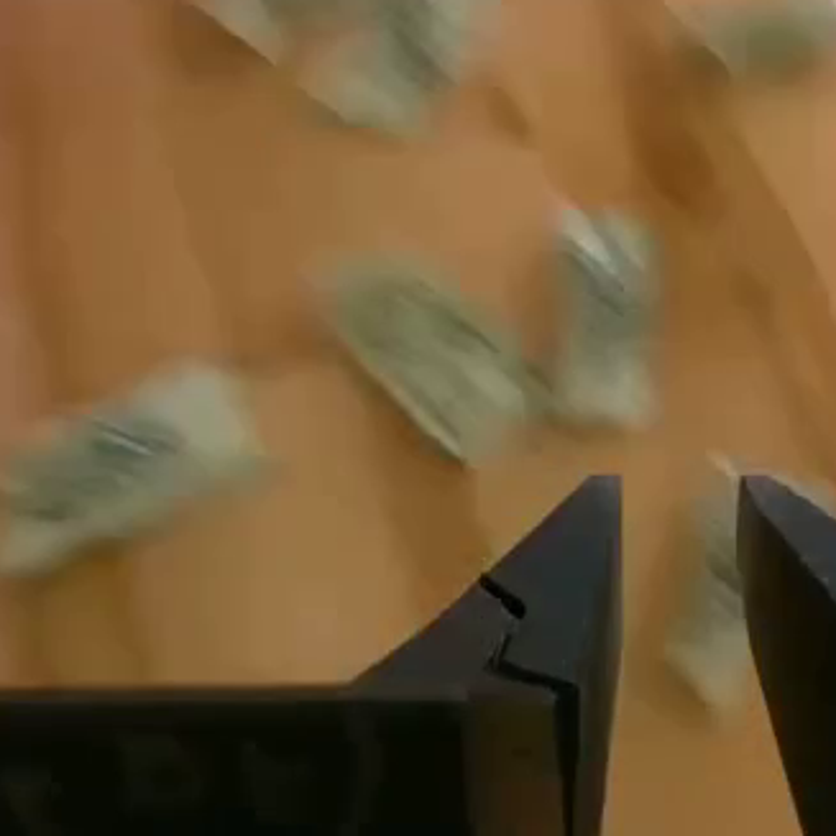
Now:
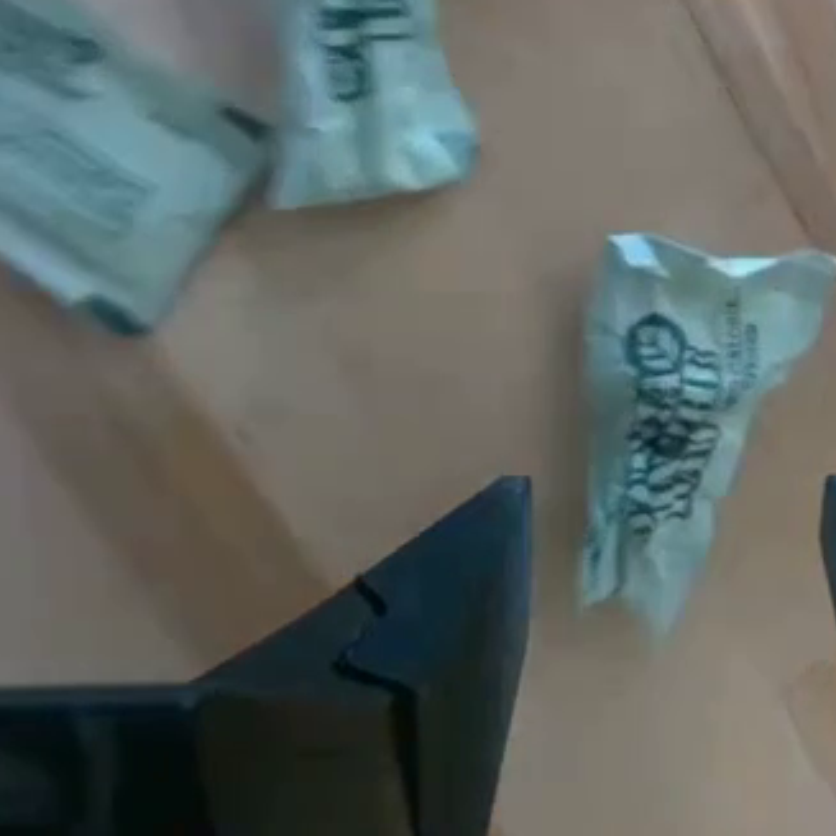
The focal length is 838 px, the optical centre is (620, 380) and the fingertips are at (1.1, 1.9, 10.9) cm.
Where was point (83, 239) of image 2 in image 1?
[451, 415]
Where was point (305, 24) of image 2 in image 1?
[579, 333]
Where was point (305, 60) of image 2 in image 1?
[576, 349]
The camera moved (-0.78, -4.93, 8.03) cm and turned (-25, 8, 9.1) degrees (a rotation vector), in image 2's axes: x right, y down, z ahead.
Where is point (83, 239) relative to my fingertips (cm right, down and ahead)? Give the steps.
Match in image 1: (451, 415)
Lens distortion: small
Without the rotation = (451, 415) rotated by (25, -8, -9.1) degrees = (283, 67)
Shift in x = 283 - 83 = 200 px
Pixels from centre = 283 - 620 = -337 px
Depth = (focal length * move right - pixels from centre * move ahead) / shift = (838 * (-0.78) - (-337) * 8.03) / 200 = (-653.64 - (-2706.11)) / 200 = 2052.47 / 200 = 10.3 cm
Right of the camera = (x - centre x) * depth / focal length = (83 - 620) * 10.3 / 838 = -6.6 cm
Down from the camera = (y - centre y) * depth / focal length = (239 - 380) * 10.3 / 838 = -1.7 cm
Offset = (right, down, depth) - fingertips = (-6.6, -1.7, 10.3) - (1.1, 1.9, 10.9) = (-7.7, -3.6, -0.6) cm
Would closing now pinch that exact spot? no
